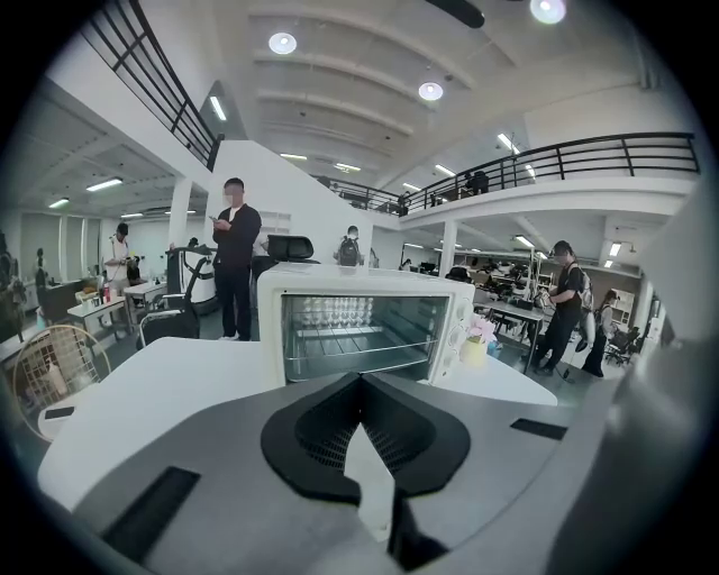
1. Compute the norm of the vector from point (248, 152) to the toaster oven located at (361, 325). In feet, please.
15.7ft
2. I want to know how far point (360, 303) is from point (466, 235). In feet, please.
21.2ft
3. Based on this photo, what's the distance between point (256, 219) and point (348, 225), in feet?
9.9ft
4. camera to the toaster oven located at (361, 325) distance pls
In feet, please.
1.8ft
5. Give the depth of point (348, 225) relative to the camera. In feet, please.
14.0ft
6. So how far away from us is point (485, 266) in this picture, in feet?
10.8ft
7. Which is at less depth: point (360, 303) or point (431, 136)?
point (360, 303)
